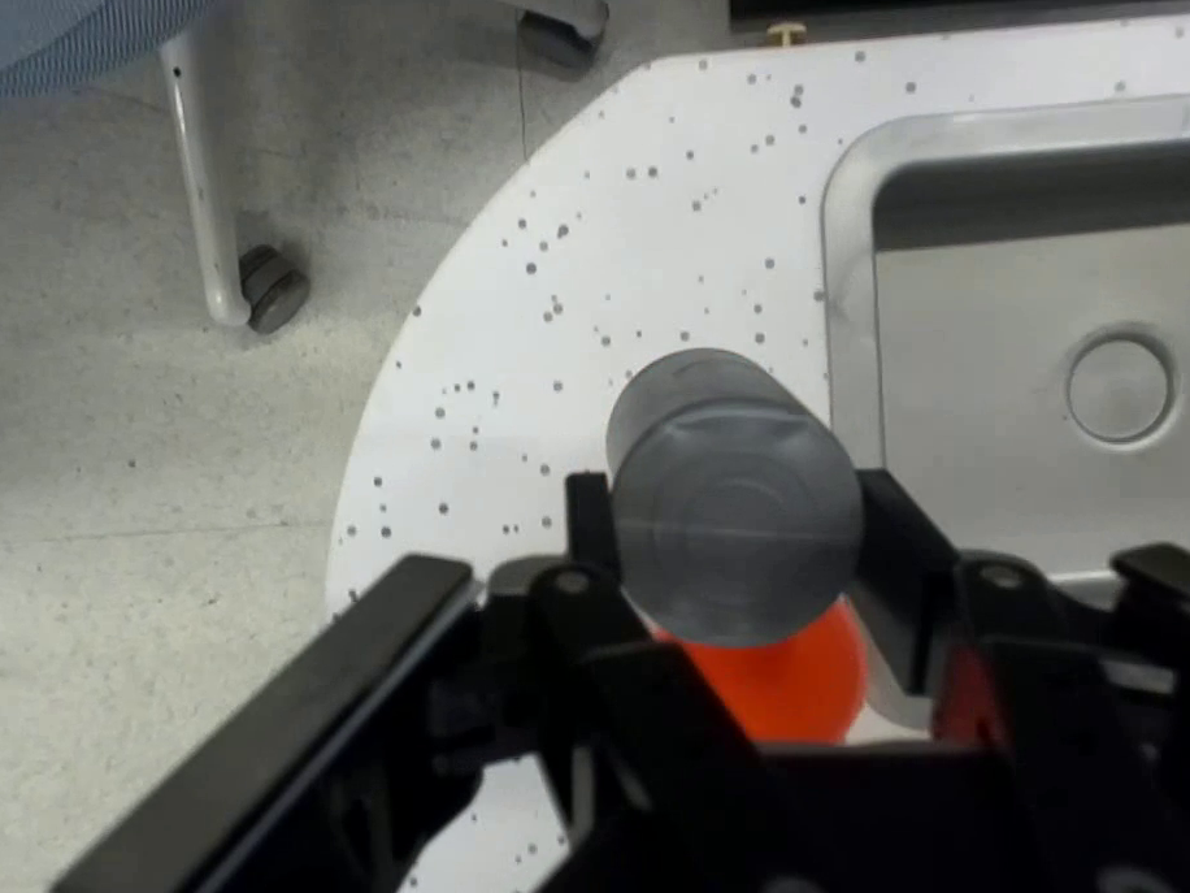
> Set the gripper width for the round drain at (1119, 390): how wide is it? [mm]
38
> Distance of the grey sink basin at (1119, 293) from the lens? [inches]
13.6
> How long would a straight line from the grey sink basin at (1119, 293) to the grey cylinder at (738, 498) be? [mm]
264
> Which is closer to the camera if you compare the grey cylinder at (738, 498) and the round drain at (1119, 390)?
grey cylinder
